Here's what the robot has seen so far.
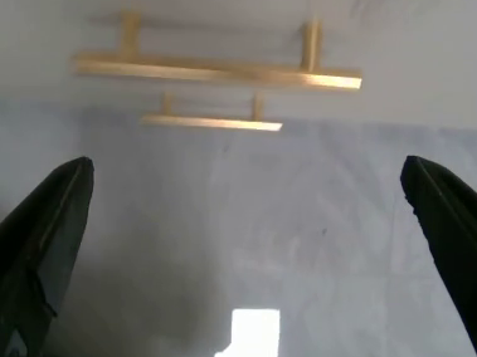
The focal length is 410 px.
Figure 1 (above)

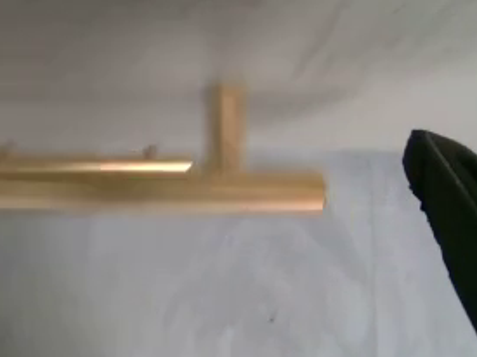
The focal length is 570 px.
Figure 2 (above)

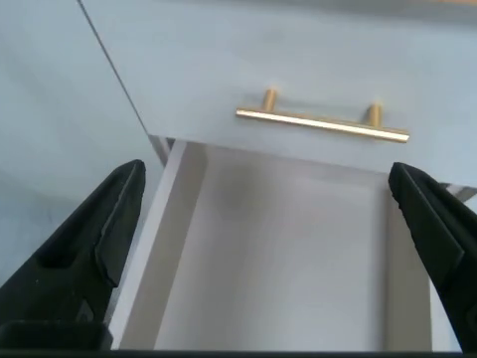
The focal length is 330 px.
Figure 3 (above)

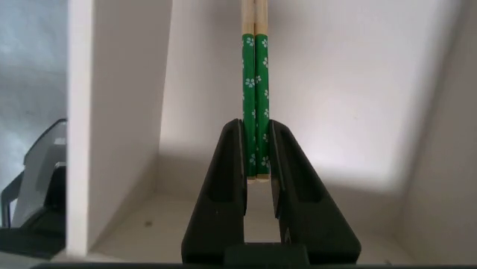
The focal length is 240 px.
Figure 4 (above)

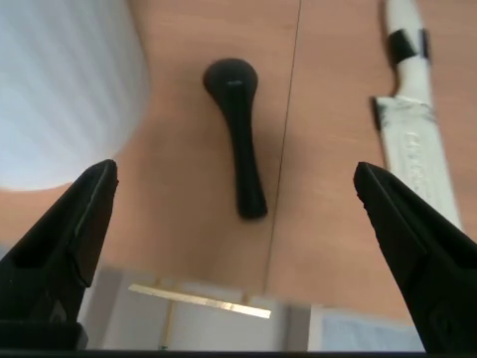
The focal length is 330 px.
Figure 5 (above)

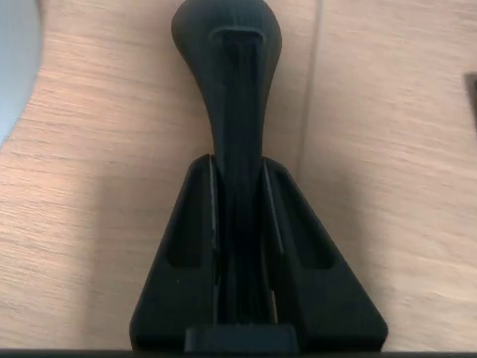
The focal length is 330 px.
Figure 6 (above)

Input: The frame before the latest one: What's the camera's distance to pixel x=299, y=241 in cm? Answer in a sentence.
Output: The camera is 22.7 cm from pixel x=299, y=241.
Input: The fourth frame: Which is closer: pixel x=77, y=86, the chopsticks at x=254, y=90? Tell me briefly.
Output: Should be the chopsticks at x=254, y=90.
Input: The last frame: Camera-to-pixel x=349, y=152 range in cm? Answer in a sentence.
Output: It's about 13.5 cm away.
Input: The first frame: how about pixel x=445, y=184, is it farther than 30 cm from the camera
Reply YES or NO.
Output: NO.
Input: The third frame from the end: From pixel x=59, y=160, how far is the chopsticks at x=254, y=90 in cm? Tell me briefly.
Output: About 54.1 cm, straight-line.
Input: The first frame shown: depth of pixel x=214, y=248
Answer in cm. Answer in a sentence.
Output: Pixel x=214, y=248 sits about 61.2 cm away.
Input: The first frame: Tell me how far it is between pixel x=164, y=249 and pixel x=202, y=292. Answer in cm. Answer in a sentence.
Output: It comes to 8.7 cm.
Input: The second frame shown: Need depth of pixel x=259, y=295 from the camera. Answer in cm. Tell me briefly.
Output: 55.7 cm, roughly.
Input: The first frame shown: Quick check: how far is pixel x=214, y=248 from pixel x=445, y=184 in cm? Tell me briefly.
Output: Just about 51.2 cm.
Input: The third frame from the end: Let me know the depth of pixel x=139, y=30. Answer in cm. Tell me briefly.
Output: About 25.3 cm from the camera.
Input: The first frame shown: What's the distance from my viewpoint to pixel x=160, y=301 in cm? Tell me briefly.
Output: Roughly 61.8 cm.
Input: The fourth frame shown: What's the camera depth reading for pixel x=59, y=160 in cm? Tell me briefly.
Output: About 51.7 cm.
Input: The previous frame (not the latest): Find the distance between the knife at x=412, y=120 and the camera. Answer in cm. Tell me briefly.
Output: Depth: 27.4 cm.
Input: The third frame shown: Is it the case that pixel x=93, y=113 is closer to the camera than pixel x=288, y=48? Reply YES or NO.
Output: NO.
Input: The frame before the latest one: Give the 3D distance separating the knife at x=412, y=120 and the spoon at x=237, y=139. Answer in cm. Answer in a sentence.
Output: That's roughly 14.5 cm.
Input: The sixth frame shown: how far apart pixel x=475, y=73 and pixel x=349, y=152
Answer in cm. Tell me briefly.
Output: Around 6.8 cm, point to point.
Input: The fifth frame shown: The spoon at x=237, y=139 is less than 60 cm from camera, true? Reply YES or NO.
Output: YES.
